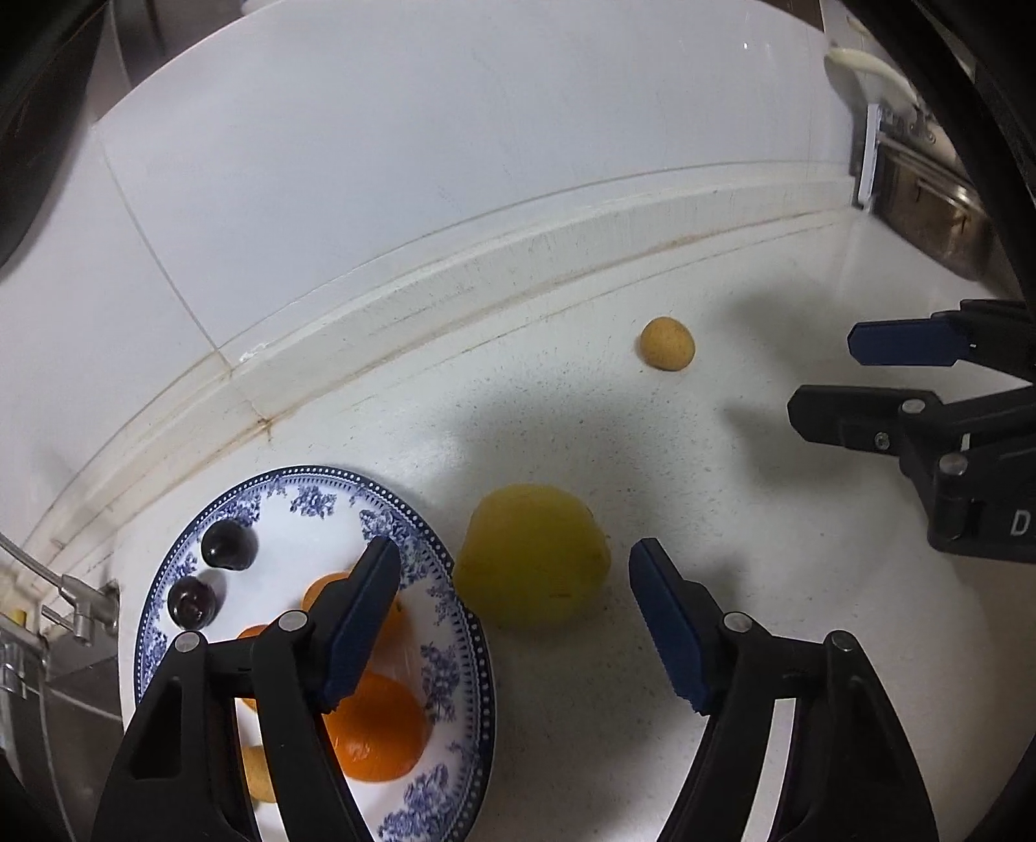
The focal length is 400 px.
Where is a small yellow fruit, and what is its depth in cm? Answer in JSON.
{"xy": [667, 343], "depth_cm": 18.0}
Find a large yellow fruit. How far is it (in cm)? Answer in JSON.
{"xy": [534, 556], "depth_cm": 10.7}
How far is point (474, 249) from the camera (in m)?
0.227
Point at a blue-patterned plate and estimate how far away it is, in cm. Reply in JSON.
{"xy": [315, 519], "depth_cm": 16.9}
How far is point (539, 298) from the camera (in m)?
0.254
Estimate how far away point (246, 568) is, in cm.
16.2
